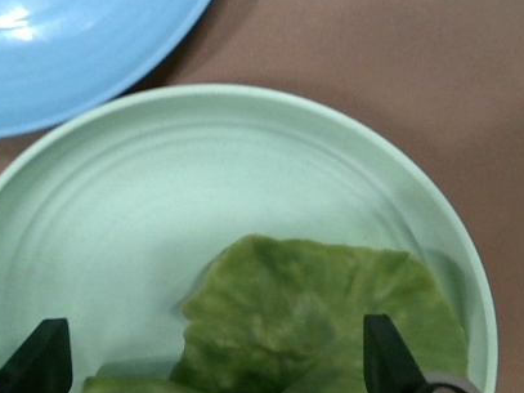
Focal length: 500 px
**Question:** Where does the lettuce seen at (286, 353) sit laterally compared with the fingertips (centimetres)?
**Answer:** Right: 2.4 cm

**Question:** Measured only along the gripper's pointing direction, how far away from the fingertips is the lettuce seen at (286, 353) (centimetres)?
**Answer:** 2.3 cm

